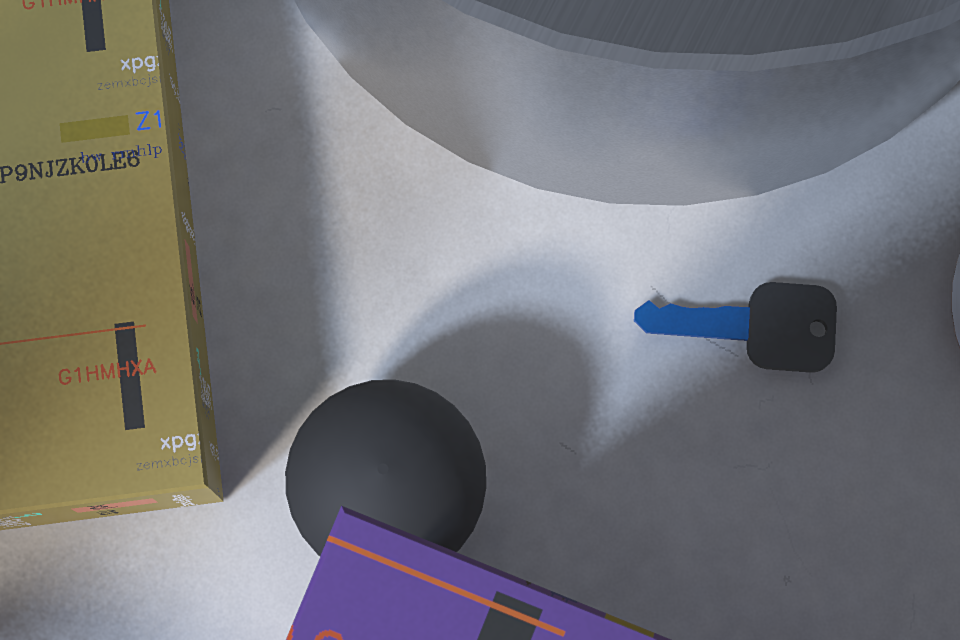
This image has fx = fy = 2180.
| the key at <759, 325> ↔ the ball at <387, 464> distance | 9.8 cm |
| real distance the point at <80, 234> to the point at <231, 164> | 4.9 cm |
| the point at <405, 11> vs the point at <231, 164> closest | the point at <405, 11> |
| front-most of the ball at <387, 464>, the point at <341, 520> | the point at <341, 520> |
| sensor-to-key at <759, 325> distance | 48.8 cm |
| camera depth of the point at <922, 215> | 49.6 cm |
